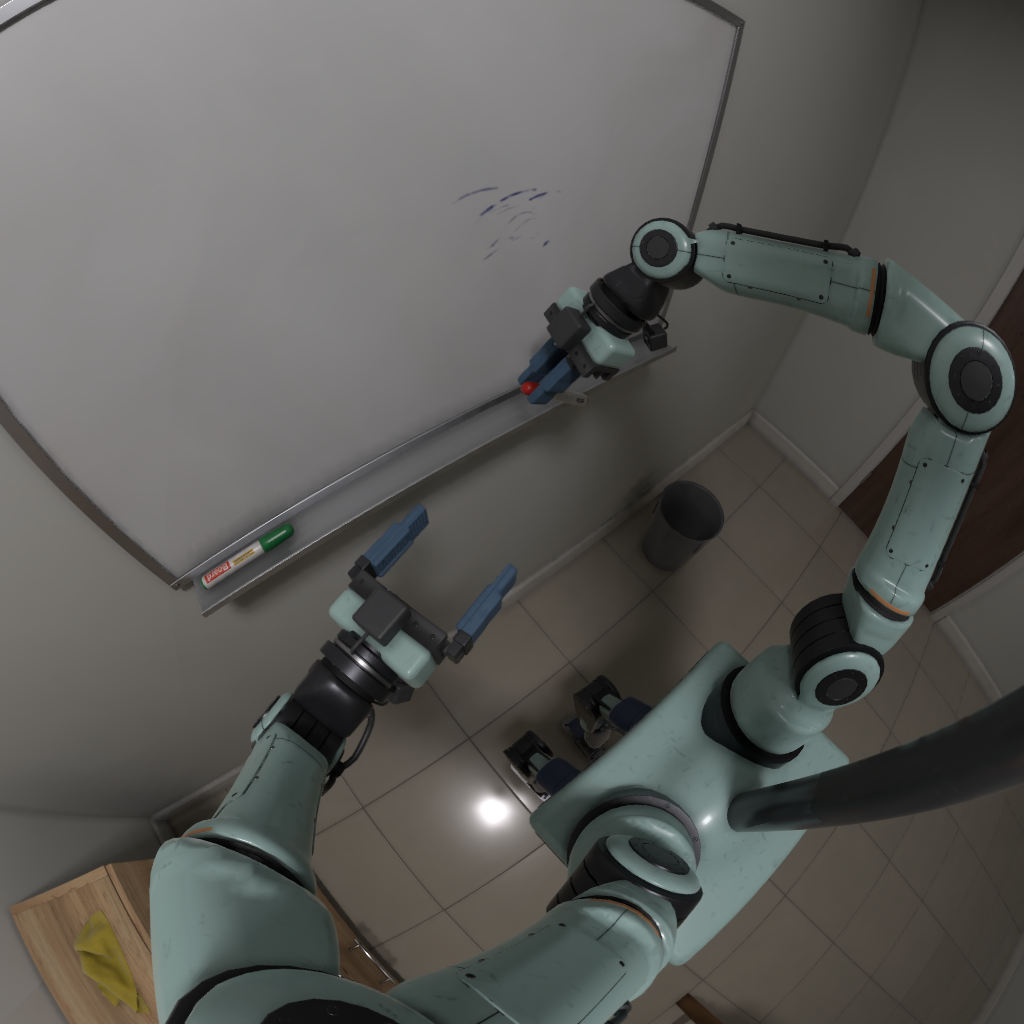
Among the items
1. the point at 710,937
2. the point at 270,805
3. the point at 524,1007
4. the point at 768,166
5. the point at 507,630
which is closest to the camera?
the point at 524,1007

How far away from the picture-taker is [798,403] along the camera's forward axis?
1710 mm

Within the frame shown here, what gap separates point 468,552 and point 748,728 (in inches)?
26.62

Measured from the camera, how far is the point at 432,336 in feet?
1.494

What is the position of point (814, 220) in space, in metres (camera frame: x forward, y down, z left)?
(0.869, -0.851, -0.883)

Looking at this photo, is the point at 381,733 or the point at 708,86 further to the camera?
the point at 381,733

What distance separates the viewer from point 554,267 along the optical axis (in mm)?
487

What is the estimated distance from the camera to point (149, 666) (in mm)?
492

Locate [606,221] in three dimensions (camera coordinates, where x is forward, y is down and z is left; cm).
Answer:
(47.2, -37.4, -12.2)

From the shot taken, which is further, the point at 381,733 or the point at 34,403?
the point at 381,733

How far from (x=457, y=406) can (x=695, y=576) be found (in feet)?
4.240

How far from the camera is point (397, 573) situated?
0.819 m

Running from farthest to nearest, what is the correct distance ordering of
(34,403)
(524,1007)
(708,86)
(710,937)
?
(708,86), (710,937), (34,403), (524,1007)

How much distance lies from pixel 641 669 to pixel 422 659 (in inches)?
47.59

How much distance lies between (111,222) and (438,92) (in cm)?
27.0

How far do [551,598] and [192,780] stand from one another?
1.305 meters

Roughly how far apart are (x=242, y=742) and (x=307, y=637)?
0.503m

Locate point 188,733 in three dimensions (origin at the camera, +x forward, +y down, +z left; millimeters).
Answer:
(691, 482, 704)

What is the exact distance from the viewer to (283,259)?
283 mm

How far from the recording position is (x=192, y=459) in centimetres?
35.0

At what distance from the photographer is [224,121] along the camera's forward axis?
16.7 cm

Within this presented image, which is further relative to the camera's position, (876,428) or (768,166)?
(876,428)

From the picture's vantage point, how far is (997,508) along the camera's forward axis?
1.001m
